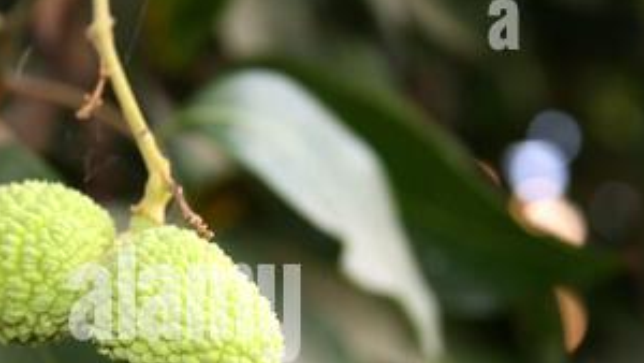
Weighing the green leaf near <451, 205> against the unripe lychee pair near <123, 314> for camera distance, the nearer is the unripe lychee pair.
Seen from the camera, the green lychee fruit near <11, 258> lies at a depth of 26.5 cm.
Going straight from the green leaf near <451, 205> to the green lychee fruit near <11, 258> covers 15.0 cm.
